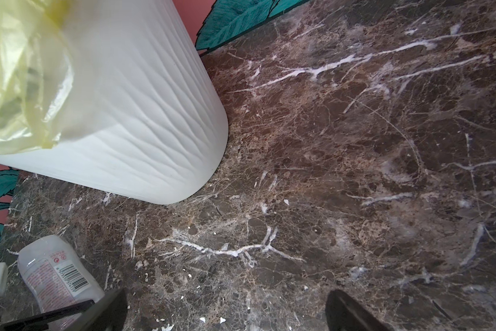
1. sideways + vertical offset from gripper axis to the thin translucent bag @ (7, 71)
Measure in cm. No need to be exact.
11 centimeters left and 9 centimeters up, roughly.
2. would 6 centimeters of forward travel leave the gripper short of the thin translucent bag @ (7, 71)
No.
